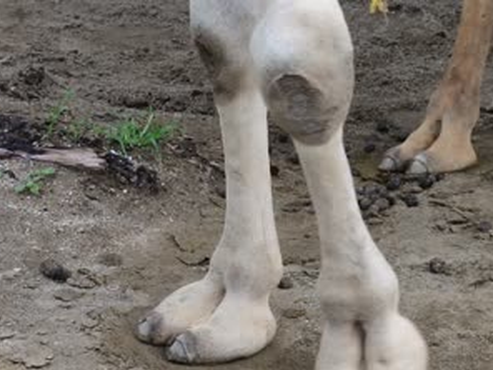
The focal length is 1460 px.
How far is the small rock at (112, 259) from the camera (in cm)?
382.0
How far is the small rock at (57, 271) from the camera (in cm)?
367.2
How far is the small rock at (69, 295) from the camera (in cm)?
358.2
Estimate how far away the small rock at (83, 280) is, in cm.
368.6
